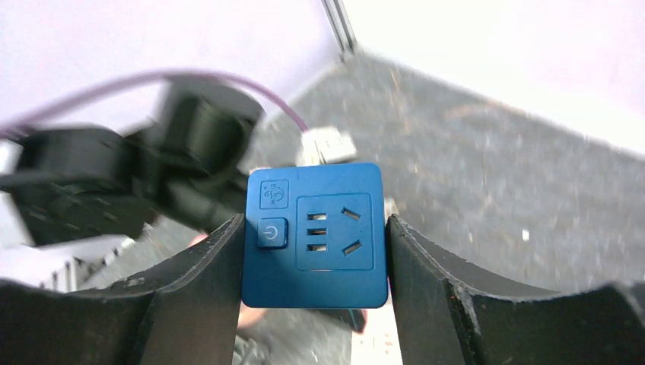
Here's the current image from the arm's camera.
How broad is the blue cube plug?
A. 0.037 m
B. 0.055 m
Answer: B. 0.055 m
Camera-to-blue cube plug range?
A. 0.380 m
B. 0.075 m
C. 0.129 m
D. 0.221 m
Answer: C. 0.129 m
